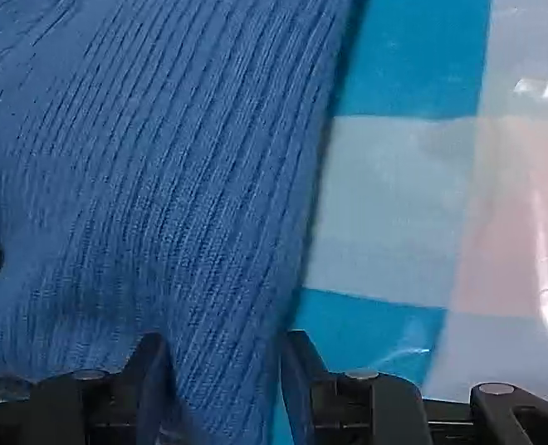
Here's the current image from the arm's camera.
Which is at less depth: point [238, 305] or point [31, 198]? Point [238, 305]
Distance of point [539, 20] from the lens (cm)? 17.9 centimeters
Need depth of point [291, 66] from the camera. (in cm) 17.1 centimeters
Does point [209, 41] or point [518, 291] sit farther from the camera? Point [209, 41]
